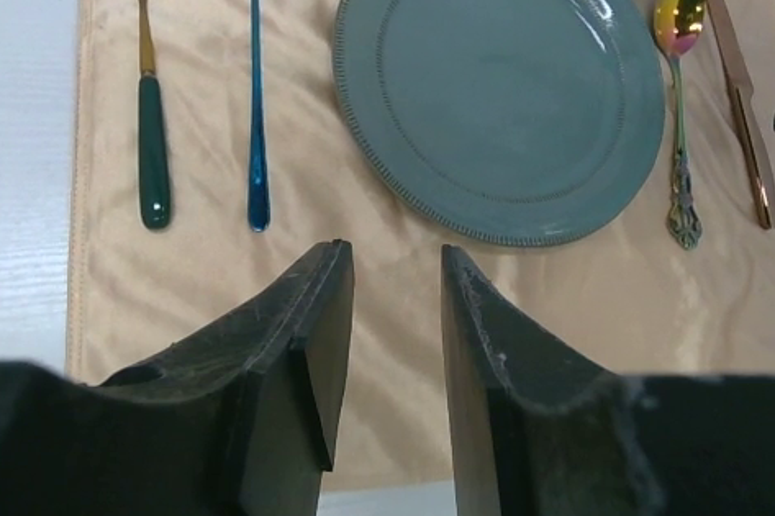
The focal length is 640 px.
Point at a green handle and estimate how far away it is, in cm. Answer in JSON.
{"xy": [154, 184], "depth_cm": 32.3}
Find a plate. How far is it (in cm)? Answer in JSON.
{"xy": [500, 79], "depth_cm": 40.1}
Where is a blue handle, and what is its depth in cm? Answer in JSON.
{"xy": [256, 164], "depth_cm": 34.7}
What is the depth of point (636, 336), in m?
0.394
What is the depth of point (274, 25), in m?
0.370
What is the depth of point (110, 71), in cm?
33.6
